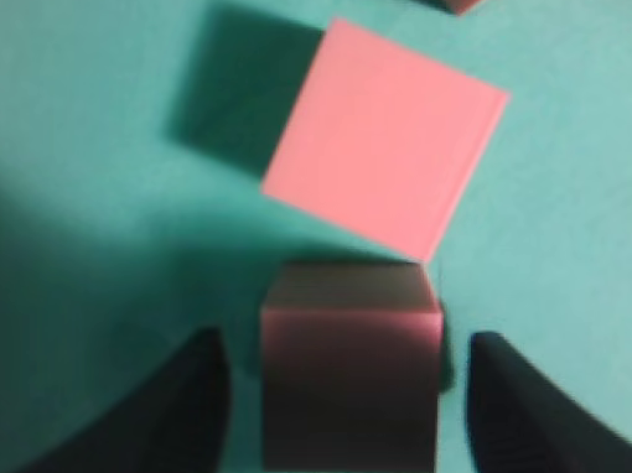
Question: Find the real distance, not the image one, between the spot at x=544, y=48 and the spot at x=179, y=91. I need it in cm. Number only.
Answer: 7.4

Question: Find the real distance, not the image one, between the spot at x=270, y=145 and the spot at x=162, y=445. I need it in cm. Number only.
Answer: 6.0

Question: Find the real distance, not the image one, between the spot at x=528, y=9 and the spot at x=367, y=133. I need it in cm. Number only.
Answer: 5.1

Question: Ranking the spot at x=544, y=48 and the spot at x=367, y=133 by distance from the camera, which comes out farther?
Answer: spot at x=544, y=48

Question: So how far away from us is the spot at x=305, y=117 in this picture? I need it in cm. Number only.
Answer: 9.3

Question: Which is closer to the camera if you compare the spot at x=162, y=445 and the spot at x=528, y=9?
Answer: spot at x=162, y=445

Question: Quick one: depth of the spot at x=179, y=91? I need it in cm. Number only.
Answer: 12.2

